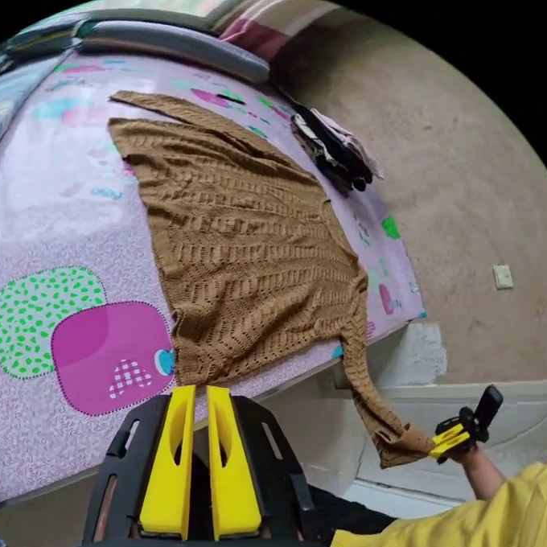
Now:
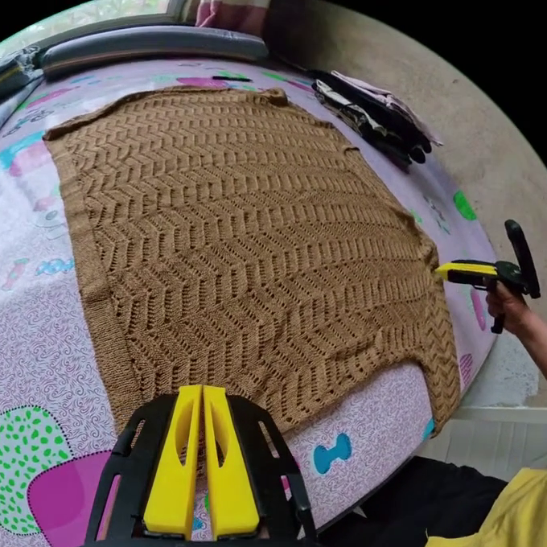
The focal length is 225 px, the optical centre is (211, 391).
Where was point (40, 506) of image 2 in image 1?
[62, 344]
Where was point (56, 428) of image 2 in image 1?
[97, 282]
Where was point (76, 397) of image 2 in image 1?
[117, 267]
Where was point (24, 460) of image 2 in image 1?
[60, 304]
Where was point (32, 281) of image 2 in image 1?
[89, 197]
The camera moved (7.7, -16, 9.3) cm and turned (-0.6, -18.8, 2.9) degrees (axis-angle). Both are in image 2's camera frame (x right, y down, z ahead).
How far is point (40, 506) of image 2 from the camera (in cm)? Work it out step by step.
In image 1: (62, 344)
Lens distortion: too large to triangulate
Estimated depth ≈ 16.3 cm
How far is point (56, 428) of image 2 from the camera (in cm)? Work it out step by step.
In image 1: (97, 282)
Lens distortion: too large to triangulate
Estimated depth ≈ 17.2 cm
